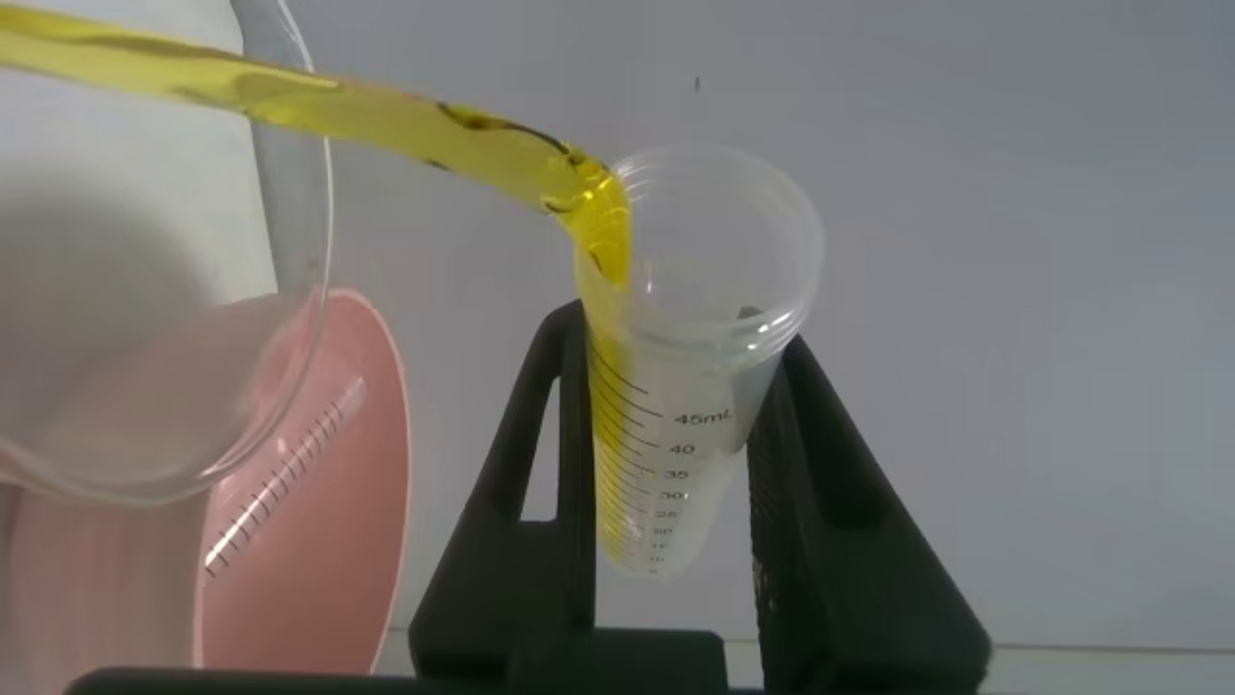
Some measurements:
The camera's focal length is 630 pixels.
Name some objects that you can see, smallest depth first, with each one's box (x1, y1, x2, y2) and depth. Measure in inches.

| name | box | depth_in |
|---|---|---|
| clear glass bowl | [0, 0, 332, 504] | 8.6 |
| pink plastic bowl | [8, 292, 409, 693] | 9.8 |

